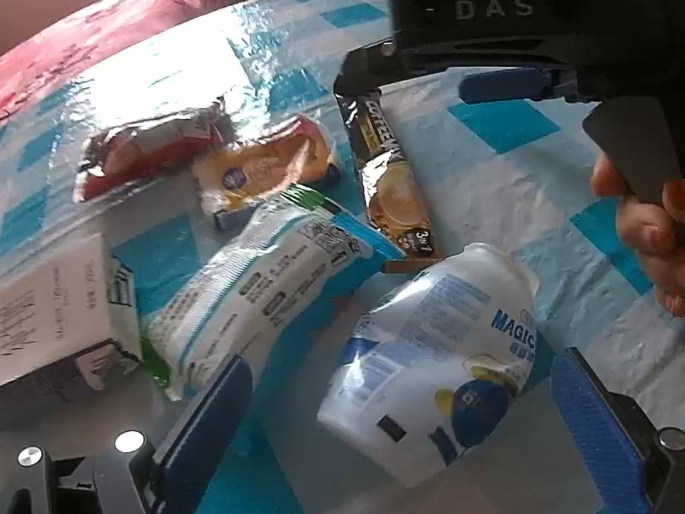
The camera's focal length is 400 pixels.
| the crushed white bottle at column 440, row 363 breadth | 2.2 in |
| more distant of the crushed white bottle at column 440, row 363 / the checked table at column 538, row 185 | the checked table |
